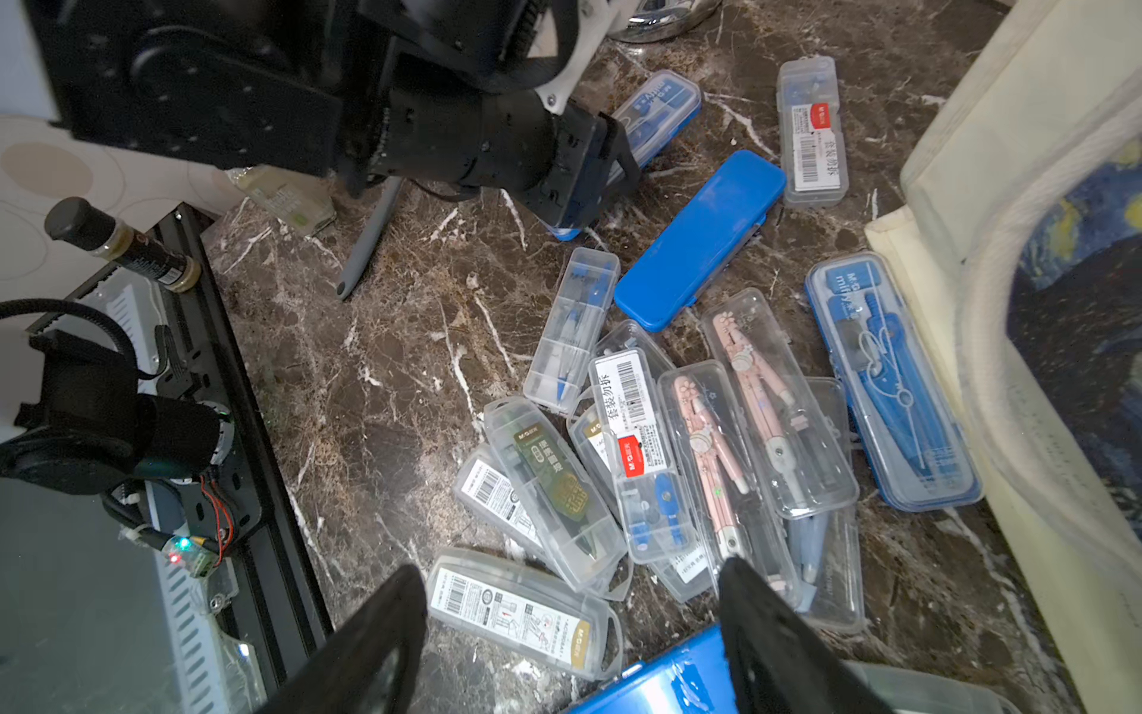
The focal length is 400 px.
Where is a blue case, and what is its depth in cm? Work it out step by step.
Position in the image: (703, 236)
Endpoints: (633, 318), (770, 163)
Apparent span = sqrt((770 - 633)^2 + (318 - 163)^2) = 207 px
Actual span ≈ 15.9 cm
Depth = focal length * actual span / apparent span = 400 * 15.9 / 207 = 30.7 cm
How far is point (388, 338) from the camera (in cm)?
36.9
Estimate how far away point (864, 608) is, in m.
0.236
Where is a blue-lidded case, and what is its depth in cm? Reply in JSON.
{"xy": [910, 429], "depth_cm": 24.3}
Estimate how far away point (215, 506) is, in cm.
33.9
